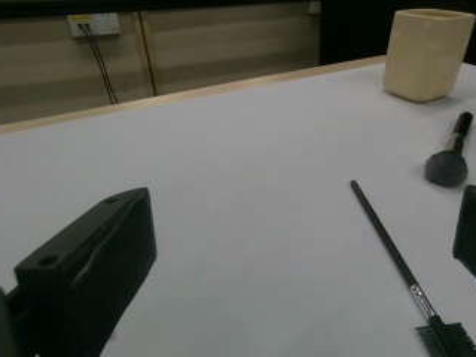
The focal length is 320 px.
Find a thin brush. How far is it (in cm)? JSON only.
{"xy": [448, 342], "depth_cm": 16.2}
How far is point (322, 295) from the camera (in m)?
0.190
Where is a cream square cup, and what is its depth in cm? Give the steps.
Position in the image: (430, 31)
Endpoints: (389, 47), (462, 61)
Span in the image = sqrt((462 - 389)^2 + (61 - 47)^2) = 74 px
Real span: about 9.7 cm
Distance from the camera = focal length * real span / span in the image = 320 * 9.7 / 74 = 41.9 cm
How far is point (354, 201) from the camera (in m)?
0.265
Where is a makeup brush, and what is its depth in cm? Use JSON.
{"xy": [446, 165], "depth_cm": 27.5}
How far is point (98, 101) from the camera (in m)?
1.365
